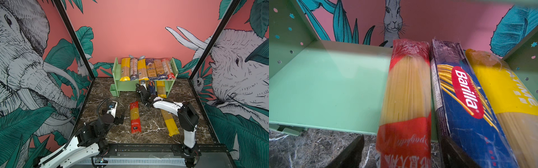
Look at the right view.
The along-axis distance from the fingertips to the red-ended spaghetti bag near [407, 94] works out to 0.044 metres.
To be aimed dead at the blue Barilla pack near [465, 94], I should move in my camera view up.
Reaching the yellow-ended pack near [504, 89] means the fingers travel 0.168 metres to the right, 0.014 metres up and 0.071 metres forward.
The blue Barilla pack near [465, 94] lies ahead of the gripper tips, along the gripper axis, by 0.044 metres.
